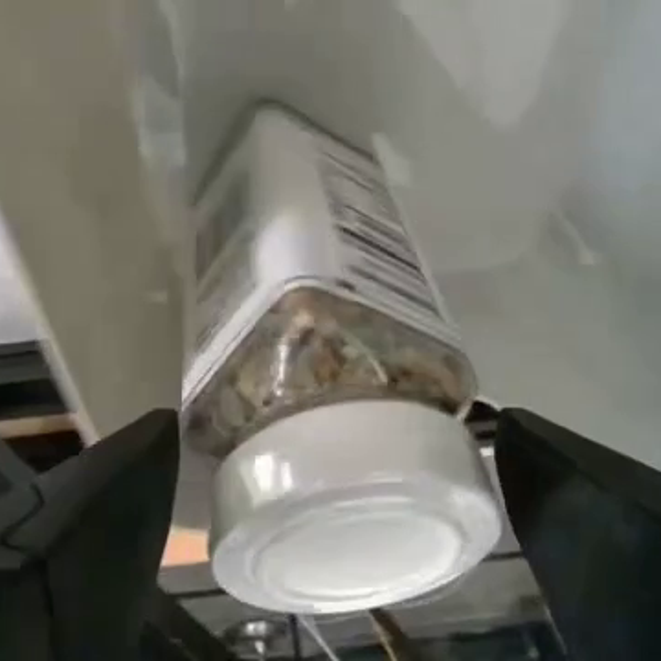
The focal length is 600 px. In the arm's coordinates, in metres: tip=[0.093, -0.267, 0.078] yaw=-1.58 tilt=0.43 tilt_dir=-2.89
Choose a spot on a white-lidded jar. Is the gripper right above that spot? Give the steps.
White-lidded jar: at (331, 395)
Going straight down, the gripper lands at: (343, 439)
Offset right in the image ≈ -0.004 m
Offset up in the image ≈ 0.019 m
Image right, in the arm's axes = (cos(yaw), sin(yaw)) = (cos(-1.58), sin(-1.58)) = (-0.009, -1.000)
Image up, in the arm's axes = (-sin(yaw), cos(yaw)) = (1.000, -0.009)
Move = offset right × image right + offset up × image up = -0.004 × (-0.009, -1.000) + 0.019 × (1.000, -0.009) = (0.019, 0.004) m
Goal = tip + move = (0.093, -0.267) + (0.019, 0.004) = (0.112, -0.263) m
Distance to move = √(0.019² + 0.004²) = 0.019 m
Lined up (within 0.02 m)? 0.019 < 0.02, so yes
